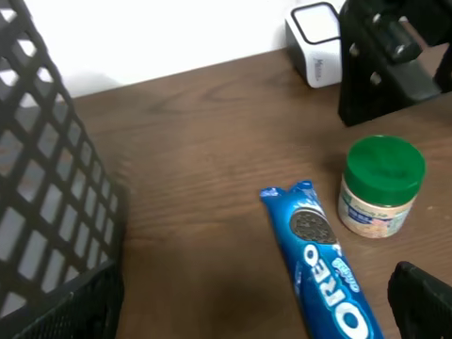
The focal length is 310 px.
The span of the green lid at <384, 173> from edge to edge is 61 millimetres.
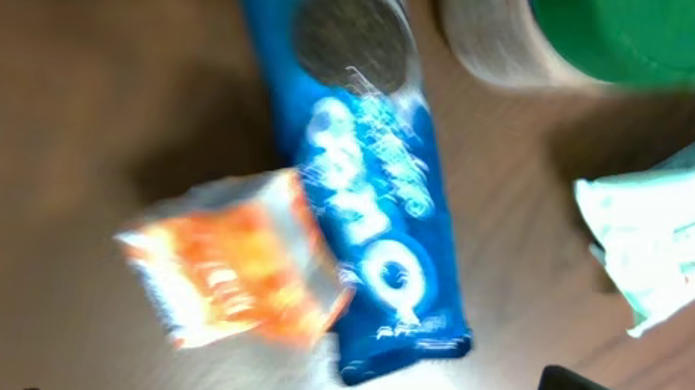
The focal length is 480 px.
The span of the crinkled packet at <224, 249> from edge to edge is 68 millimetres.
